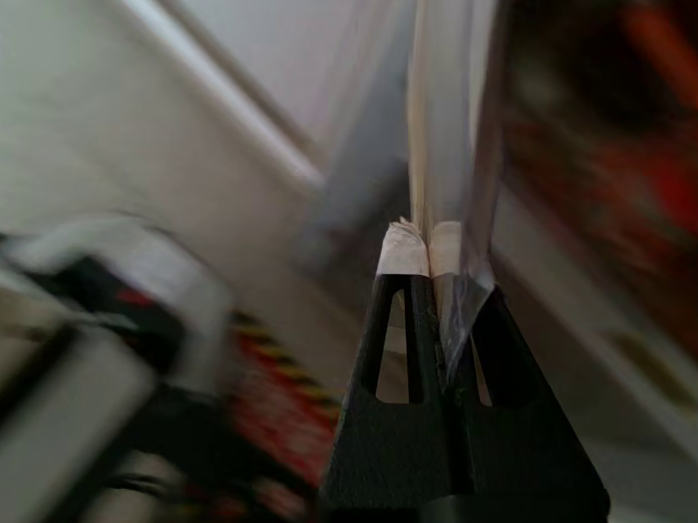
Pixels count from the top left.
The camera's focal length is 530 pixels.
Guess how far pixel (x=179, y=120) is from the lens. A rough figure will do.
Roughly 134 cm
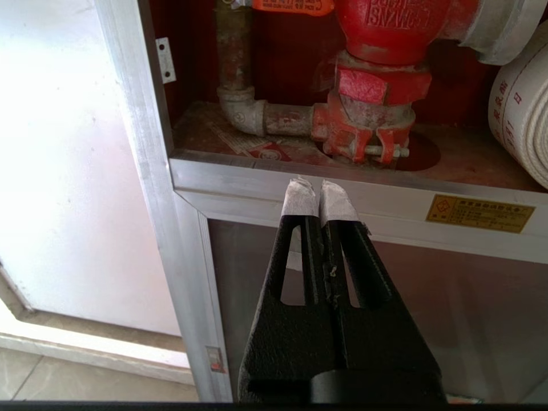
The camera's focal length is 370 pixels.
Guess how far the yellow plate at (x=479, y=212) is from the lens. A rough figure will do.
Roughly 35 cm
